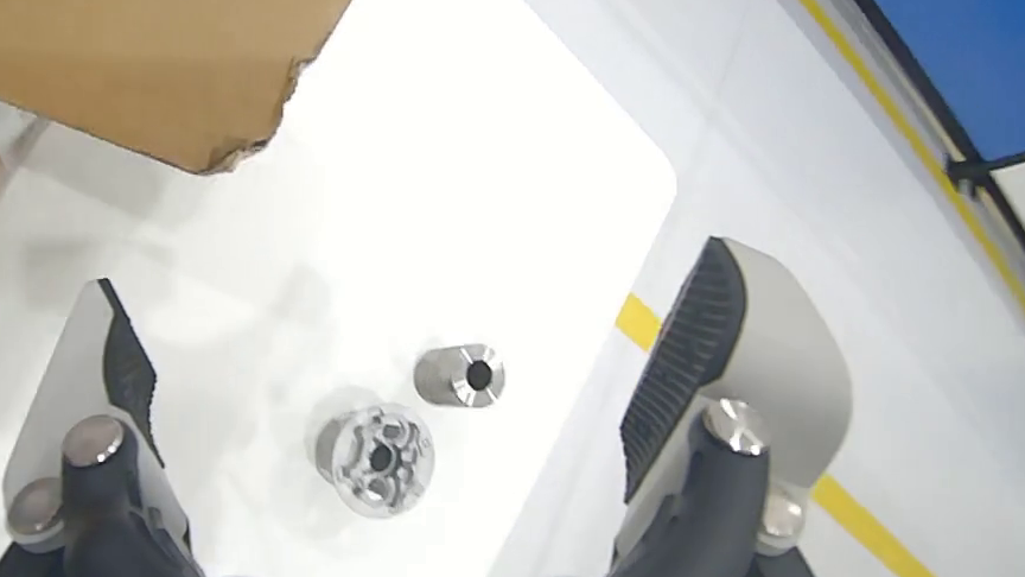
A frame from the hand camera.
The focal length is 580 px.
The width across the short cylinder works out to 3.7 cm.
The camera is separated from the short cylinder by 32.6 cm.
